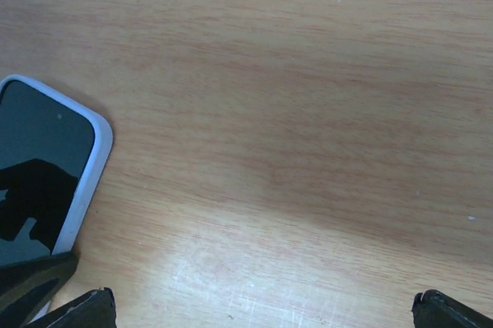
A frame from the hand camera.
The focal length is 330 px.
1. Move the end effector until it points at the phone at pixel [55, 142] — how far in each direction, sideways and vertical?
114 mm to the left / 21 mm up
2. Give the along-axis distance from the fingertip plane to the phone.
about 98 mm
